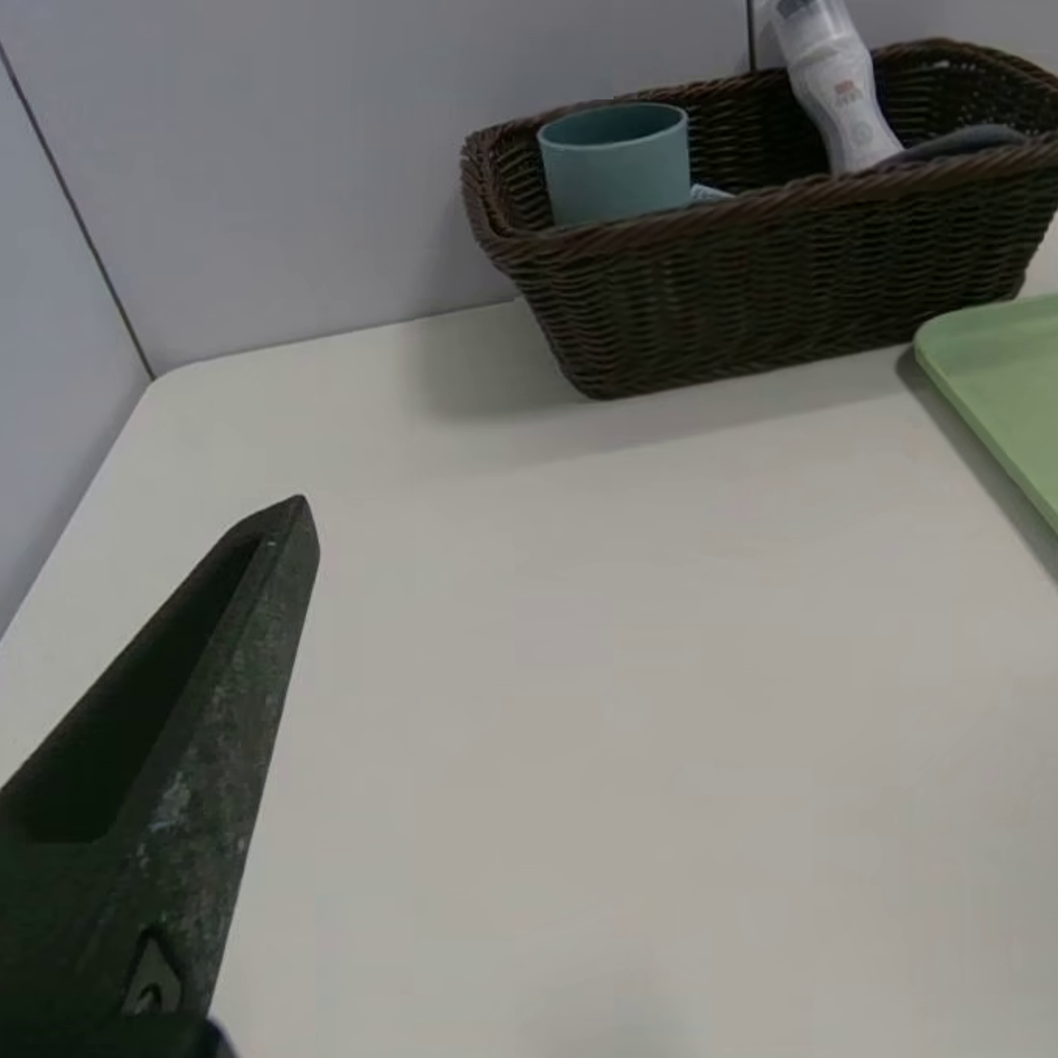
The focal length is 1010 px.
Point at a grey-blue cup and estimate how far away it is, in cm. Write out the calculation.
Location: (589, 173)
Endpoints: (546, 171), (689, 150)
Size in pixels = sqrt((689 - 546)**2 + (171 - 150)**2) = 145 px
True size ~ 6.7 cm
Distance = focal length * true size / size in pixels = 1010 * 6.7 / 145 = 46.7 cm
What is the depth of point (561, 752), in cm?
32.8
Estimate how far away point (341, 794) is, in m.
0.33
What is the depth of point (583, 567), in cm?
40.3
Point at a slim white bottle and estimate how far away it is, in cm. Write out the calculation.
Location: (831, 72)
Endpoints: (794, 92), (870, 64)
Size in pixels = sqrt((870 - 794)**2 + (92 - 64)**2) = 81 px
True size ~ 4.1 cm
Distance = focal length * true size / size in pixels = 1010 * 4.1 / 81 = 51.1 cm
